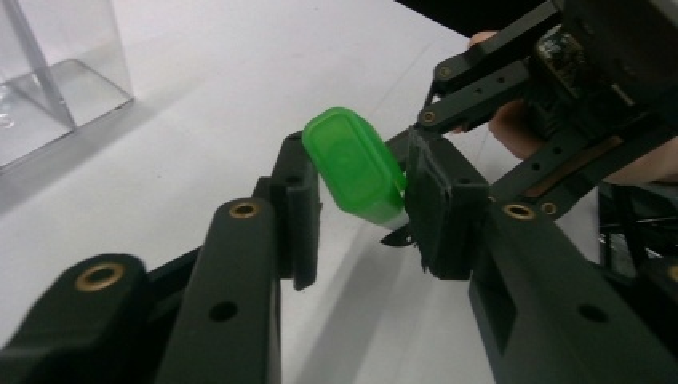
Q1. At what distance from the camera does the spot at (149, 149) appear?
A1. roughly 20.8 cm

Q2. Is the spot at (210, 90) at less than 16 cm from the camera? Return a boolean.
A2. false

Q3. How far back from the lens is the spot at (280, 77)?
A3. roughly 28.1 cm

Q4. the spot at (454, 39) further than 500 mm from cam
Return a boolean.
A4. false

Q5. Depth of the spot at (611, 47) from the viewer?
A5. roughly 12.6 cm

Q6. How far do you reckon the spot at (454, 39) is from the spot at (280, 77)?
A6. roughly 23.4 cm

